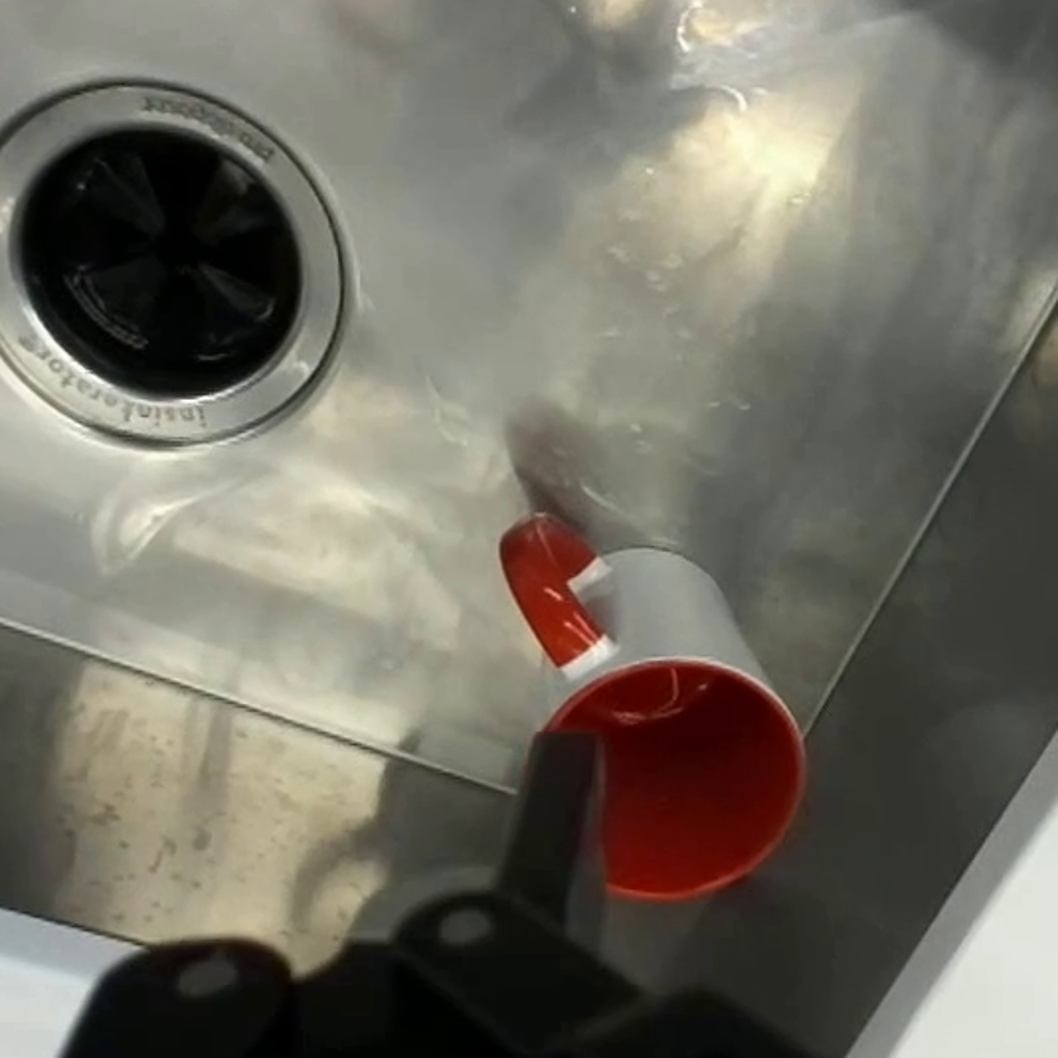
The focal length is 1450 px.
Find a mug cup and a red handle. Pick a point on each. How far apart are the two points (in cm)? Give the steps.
Mug cup: pixel (722, 793), depth: about 48.6 cm
Red handle: pixel (546, 556), depth: about 45.3 cm
Gap across the image: about 9.6 cm
Depth gap = 48.6 - 45.3 = 3.3 cm
Distance = sqrt(gap across the image^2 + depth gap^2) = sqrt(9.6^2 + 3.3^2) = 10.2 cm
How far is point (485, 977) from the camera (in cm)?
11.1
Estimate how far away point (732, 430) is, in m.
0.52
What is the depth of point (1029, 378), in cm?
52.8
